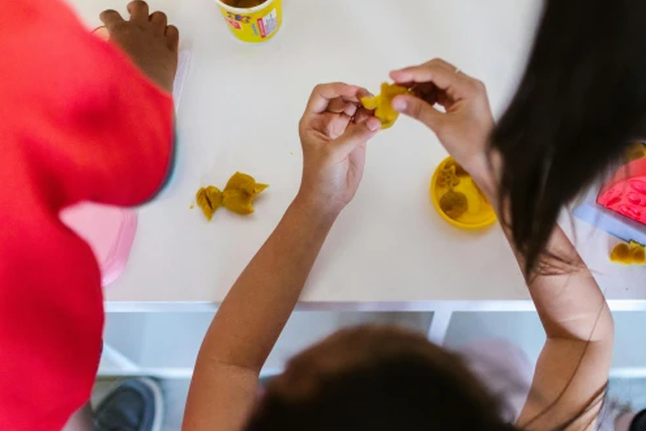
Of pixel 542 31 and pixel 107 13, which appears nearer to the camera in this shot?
pixel 542 31

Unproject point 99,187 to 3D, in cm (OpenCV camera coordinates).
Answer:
(-17, -2, 54)

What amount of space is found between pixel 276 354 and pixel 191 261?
1.44 feet

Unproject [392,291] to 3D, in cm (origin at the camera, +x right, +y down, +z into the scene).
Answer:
(7, 7, 63)

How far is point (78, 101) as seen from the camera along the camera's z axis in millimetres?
506

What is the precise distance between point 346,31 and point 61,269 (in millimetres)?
384

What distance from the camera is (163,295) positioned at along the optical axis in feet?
2.18

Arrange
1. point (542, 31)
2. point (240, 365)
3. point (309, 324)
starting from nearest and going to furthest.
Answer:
1. point (542, 31)
2. point (240, 365)
3. point (309, 324)

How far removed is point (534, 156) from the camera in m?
0.47

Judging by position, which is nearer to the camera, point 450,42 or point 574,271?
point 574,271

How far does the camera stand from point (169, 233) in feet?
2.24

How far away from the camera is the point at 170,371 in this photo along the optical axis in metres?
1.13

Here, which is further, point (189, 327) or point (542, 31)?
point (189, 327)

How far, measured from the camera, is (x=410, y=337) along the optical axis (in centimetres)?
42

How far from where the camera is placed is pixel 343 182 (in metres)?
0.64

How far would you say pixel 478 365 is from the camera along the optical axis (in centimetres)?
44

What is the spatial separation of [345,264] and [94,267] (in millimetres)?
228

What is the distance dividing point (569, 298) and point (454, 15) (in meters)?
0.34

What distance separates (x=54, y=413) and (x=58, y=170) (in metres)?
0.26

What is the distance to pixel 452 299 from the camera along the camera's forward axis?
626mm

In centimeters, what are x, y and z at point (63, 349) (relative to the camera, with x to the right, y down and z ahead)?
(-23, 12, 61)

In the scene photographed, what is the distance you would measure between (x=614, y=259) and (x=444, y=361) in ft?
1.03

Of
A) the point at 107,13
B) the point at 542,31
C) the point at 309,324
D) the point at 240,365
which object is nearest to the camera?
the point at 542,31
